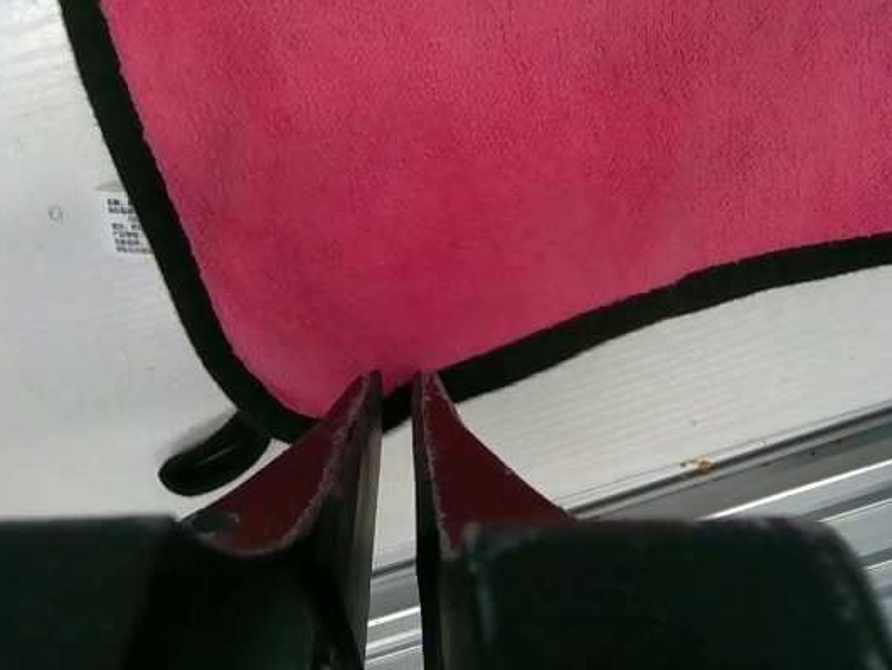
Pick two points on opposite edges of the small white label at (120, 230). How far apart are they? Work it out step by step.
Real size ~ 2.1 cm
Opposite edges: (102, 186), (131, 254)
Size in the image = sqrt((131 - 102)**2 + (254 - 186)**2) = 74 px
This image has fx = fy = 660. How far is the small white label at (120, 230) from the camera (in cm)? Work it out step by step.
Depth = focal length * real size / size in the image = 660 * 2.1 / 74 = 18.7 cm
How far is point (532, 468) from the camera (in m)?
0.089
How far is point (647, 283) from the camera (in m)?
0.200
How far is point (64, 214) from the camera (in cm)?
18.8
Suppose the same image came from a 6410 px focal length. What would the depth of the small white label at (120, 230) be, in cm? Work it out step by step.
Depth = focal length * real size / size in the image = 6410 * 2.1 / 74 = 181.9 cm
